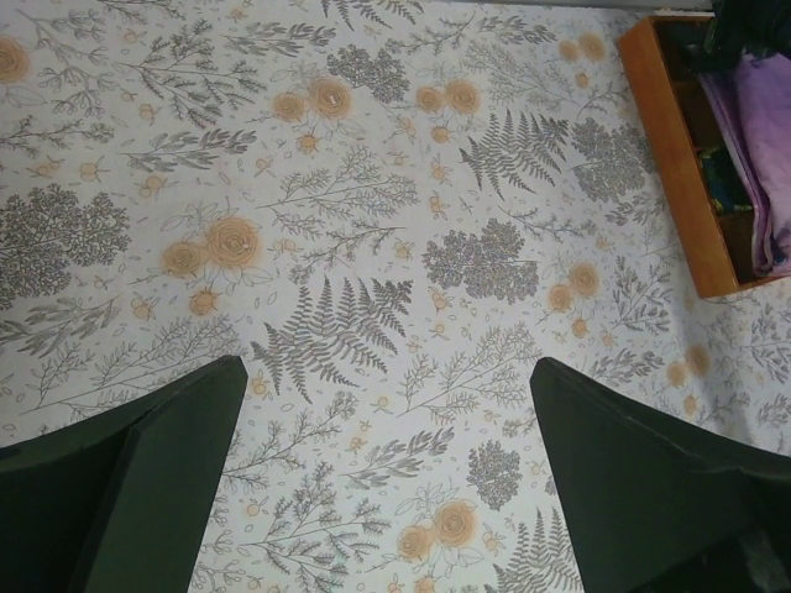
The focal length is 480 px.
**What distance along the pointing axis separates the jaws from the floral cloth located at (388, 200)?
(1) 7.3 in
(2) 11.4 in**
(2)

